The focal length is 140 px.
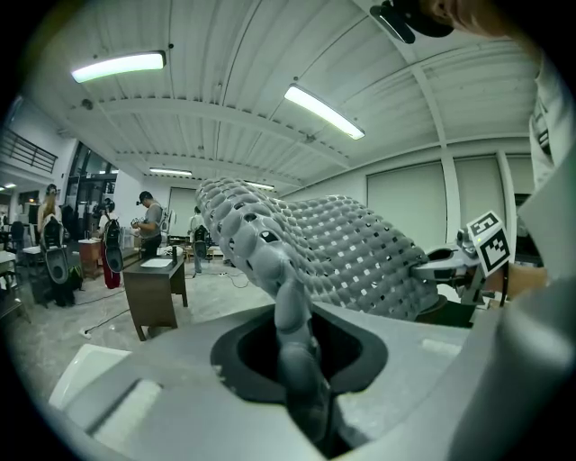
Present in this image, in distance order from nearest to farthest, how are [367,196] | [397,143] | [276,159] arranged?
[397,143] → [367,196] → [276,159]

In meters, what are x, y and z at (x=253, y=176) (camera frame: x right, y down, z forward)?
(-1.032, -1.583, 3.696)

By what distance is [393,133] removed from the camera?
1.542 meters

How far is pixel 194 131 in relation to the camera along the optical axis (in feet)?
5.929

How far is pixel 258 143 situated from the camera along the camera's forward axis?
236.7 centimetres

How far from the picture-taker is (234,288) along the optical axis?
2417 millimetres

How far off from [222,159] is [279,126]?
6.385ft

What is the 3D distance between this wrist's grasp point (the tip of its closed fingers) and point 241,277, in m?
3.320

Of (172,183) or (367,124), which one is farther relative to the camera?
(172,183)

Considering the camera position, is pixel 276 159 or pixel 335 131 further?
pixel 276 159

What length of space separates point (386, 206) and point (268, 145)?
2591mm

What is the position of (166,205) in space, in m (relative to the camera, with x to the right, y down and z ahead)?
(-4.147, -0.875, 3.638)

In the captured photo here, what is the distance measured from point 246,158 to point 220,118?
5.094 ft

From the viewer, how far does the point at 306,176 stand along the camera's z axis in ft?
12.775

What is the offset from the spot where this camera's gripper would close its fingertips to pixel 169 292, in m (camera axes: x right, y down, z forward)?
(-1.089, 0.499, 0.817)

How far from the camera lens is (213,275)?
291.5 centimetres

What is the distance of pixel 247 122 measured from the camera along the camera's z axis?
1560 mm

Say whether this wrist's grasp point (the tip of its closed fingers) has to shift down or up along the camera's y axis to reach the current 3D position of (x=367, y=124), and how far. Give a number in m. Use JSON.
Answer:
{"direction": "up", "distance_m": 1.646}

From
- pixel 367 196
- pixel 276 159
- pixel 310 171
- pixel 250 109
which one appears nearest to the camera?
pixel 250 109

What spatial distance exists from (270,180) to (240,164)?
102.2 centimetres

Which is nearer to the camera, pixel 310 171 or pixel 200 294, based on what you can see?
pixel 200 294

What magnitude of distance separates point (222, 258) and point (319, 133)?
15.560ft

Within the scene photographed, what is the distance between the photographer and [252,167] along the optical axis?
343.2 centimetres

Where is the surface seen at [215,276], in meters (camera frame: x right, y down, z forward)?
(-1.740, 1.081, 2.892)

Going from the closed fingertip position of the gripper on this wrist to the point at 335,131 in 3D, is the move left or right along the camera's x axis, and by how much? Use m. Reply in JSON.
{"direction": "right", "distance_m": 0.747}

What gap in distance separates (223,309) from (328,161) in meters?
3.513

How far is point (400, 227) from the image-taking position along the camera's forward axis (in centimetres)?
200.3
